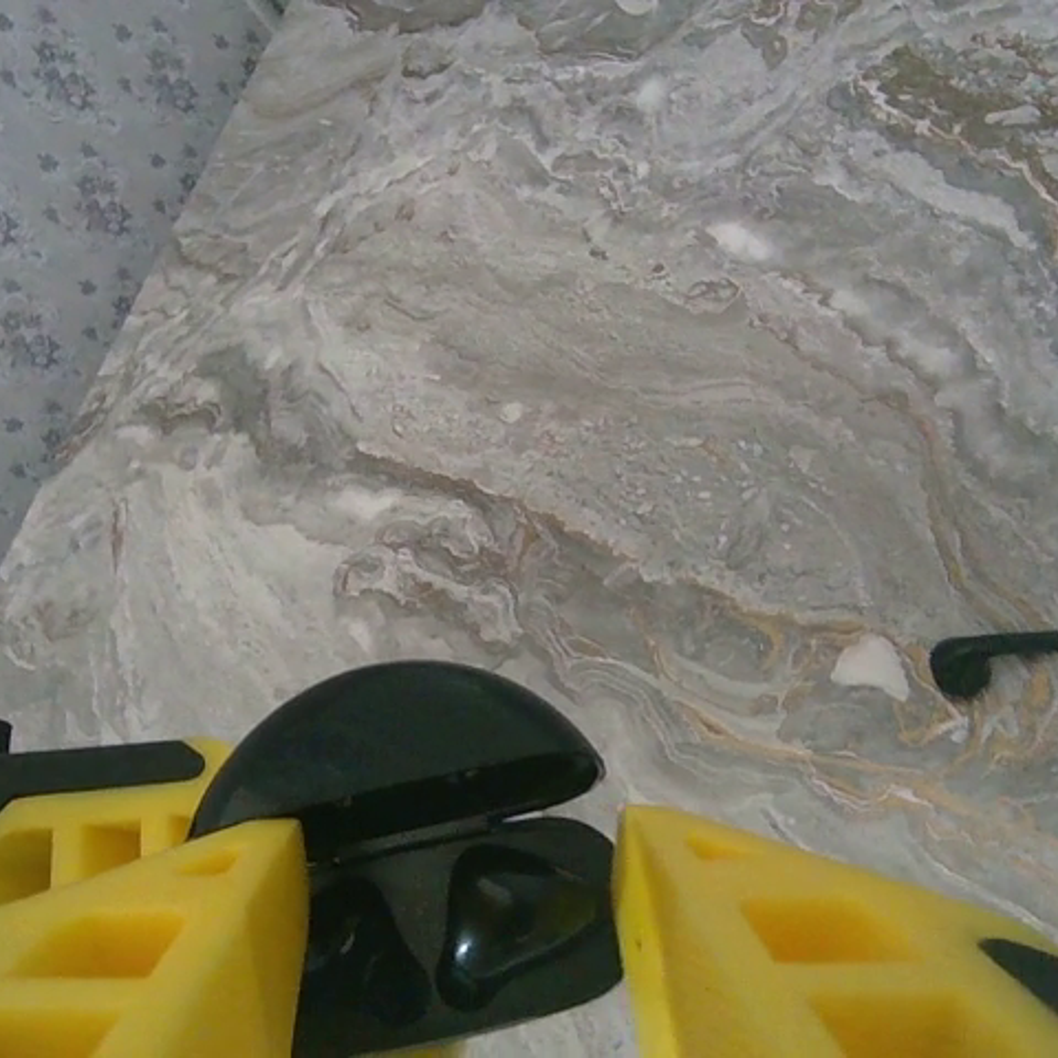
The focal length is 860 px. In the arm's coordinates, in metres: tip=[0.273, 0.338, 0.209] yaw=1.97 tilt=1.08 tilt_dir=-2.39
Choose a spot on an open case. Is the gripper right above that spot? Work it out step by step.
Open case: at (406, 761)
Going straight down, the gripper lands at: (476, 859)
Gap right in the picture ~ 0.001 m
Gap up in the picture ~ 0.007 m
Picture right, in the arm's axes = (cos(yaw), sin(yaw)) = (cos(1.97), sin(1.97)) = (-0.389, 0.921)
Picture up, in the arm's axes = (-sin(yaw), cos(yaw)) = (-0.921, -0.389)
Move = gap right * picture right + gap up * picture up = 0.001 * (-0.389, 0.921) + 0.007 * (-0.921, -0.389) = (-0.007, -0.002) m
New position = tip + move = (0.273, 0.338) + (-0.007, -0.002) = (0.266, 0.336) m
Distance to move = sqrt((-0.007)**2 + (-0.002)**2) = 0.007 m
Lined up (within 0.02 m)? 0.007 < 0.02, so yes
